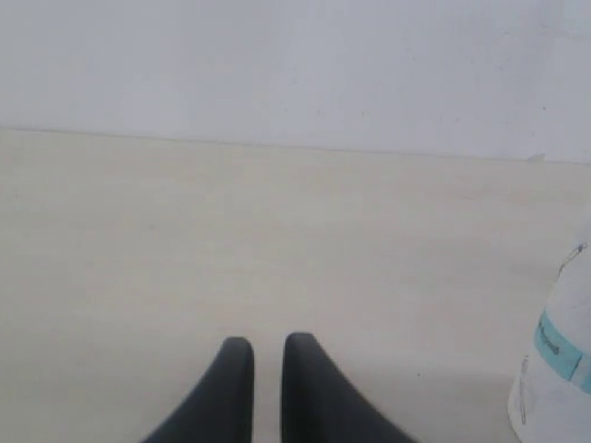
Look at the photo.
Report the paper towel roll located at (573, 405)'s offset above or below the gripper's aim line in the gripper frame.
You'd move 11.0 centimetres down.
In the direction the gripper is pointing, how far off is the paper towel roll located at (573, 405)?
Approx. 15.2 centimetres.
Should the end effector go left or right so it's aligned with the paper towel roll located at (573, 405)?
The paper towel roll located at (573, 405)? right.
